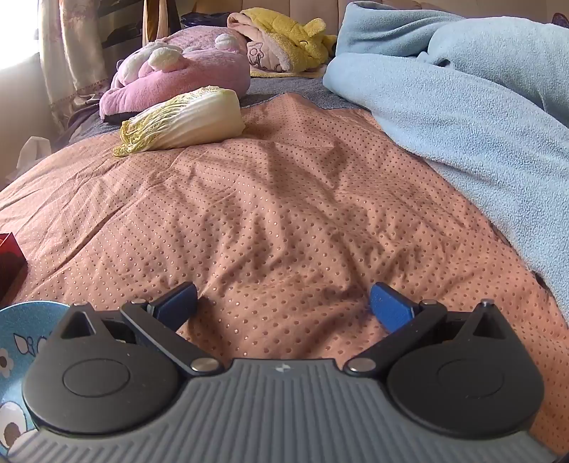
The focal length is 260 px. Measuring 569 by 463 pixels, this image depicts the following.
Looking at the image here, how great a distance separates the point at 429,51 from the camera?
1.346 feet

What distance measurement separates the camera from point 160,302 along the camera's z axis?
90mm

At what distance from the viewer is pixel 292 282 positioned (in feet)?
0.456

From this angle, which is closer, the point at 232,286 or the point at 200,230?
the point at 232,286

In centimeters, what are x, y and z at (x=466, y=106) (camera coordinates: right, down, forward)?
(16.9, -10.9, 18.8)

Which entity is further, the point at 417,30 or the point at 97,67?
the point at 97,67

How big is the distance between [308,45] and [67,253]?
3.479 feet

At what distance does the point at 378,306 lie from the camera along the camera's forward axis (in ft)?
0.369

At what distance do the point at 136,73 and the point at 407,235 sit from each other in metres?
0.594

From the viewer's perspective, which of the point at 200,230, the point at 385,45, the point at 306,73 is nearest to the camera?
the point at 200,230

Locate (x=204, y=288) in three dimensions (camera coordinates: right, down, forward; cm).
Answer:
(-4.6, 3.7, 14.3)

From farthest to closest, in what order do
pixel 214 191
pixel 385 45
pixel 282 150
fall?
pixel 385 45, pixel 282 150, pixel 214 191

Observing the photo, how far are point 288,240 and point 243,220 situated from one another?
3.8cm

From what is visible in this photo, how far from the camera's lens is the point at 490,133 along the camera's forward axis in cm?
16.6

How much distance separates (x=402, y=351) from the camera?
0.195 feet

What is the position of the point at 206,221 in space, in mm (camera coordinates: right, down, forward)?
(-56, -2, 187)

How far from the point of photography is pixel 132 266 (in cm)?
15.6

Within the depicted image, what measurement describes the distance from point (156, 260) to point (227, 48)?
1.770 feet

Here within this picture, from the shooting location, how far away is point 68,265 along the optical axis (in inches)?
6.23

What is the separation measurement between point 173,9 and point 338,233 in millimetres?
1632

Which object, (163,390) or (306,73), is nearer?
(163,390)

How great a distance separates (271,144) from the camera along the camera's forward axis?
10.65 inches

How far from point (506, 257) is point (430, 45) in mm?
492
